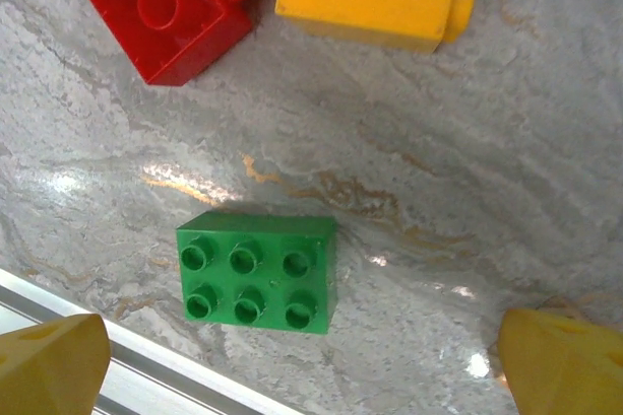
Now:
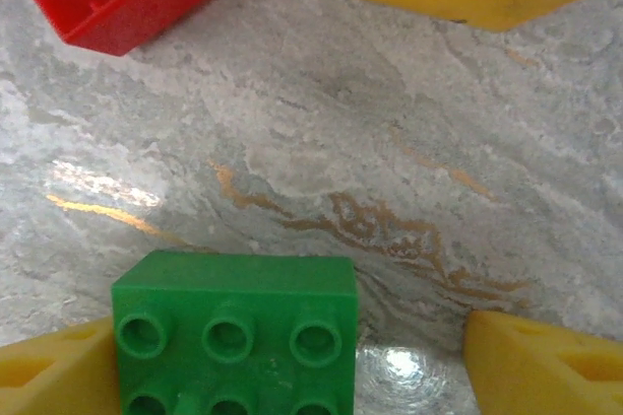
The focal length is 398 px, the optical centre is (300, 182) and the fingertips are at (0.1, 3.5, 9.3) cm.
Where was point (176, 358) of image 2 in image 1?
[214, 275]
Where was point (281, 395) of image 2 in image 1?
[277, 300]
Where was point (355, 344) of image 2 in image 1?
[334, 275]
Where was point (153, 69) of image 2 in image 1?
[202, 92]
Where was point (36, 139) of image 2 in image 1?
[133, 140]
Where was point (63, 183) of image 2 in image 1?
[150, 168]
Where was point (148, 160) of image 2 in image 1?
[200, 152]
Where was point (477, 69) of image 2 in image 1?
[416, 81]
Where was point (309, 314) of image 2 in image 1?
[291, 246]
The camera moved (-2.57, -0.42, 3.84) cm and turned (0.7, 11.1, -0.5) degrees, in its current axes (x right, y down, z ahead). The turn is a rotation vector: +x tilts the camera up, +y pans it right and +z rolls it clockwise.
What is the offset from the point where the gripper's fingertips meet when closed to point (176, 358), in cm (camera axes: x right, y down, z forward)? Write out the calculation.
Same point in image 1: (214, 275)
Lens distortion: small
Without the rotation = (214, 275) rotated by (-0.7, -11.1, 0.5) degrees = (127, 285)
Shift in y = 285 - 358 = -73 px
Pixels from centre = 285 - 182 = 103 px
Depth = (focal length * move down - pixels from centre * move ahead) / shift = (398 * (-0.42) - 103 * 3.84) / (-73) = (-167.16 - 395.52) / (-73) = -562.68 / (-73) = 7.7 cm
Right of the camera = (x - centre x) * depth / focal length = (176 - 300) * 7.7 / 398 = -2.4 cm
Down from the camera = (y - centre y) * depth / focal length = (358 - 182) * 7.7 / 398 = 3.4 cm
From the fingertips = (right, down, depth) - fingertips = (-2.4, 3.4, 7.7) - (0.1, 3.5, 9.3) = (-2.5, -0.1, -1.6) cm
If I closed now, would that point be between the fingertips? maybe
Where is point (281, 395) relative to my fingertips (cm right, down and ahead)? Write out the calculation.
Same point in image 1: (277, 300)
Lens distortion: small
Without the rotation = (277, 300) rotated by (-0.7, -11.1, 0.5) degrees = (196, 309)
Shift in y = 309 - 395 = -86 px
Pixels from centre = 309 - 182 = 127 px
Depth = (focal length * move down - pixels from centre * move ahead) / shift = (398 * (-0.42) - 127 * 3.84) / (-86) = (-167.16 - 487.68) / (-86) = -654.84 / (-86) = 7.6 cm
Right of the camera = (x - centre x) * depth / focal length = (281 - 300) * 7.6 / 398 = -0.4 cm
Down from the camera = (y - centre y) * depth / focal length = (395 - 182) * 7.6 / 398 = 4.1 cm
From the fingertips = (right, down, depth) - fingertips = (-0.4, 4.1, 7.6) - (0.1, 3.5, 9.3) = (-0.5, 0.6, -1.7) cm
If I closed now, would that point be between the fingertips? yes
